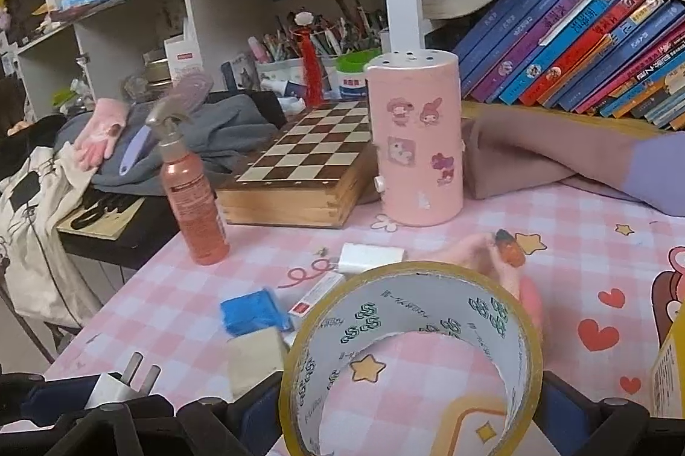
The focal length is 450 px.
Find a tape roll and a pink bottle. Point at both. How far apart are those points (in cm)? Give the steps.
Tape roll: pixel (387, 301), depth ≈ 15.5 cm
Pink bottle: pixel (414, 88), depth ≈ 36.8 cm
Offset across the image ≈ 16.8 cm
Depth offset = 36.8 - 15.5 = 21.3 cm
Straight-line distance = √(offset across the image² + depth offset²) = √(16.8² + 21.3²) = 27.1 cm
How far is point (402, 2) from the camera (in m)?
0.484
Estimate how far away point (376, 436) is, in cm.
27.9
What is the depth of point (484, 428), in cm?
27.8
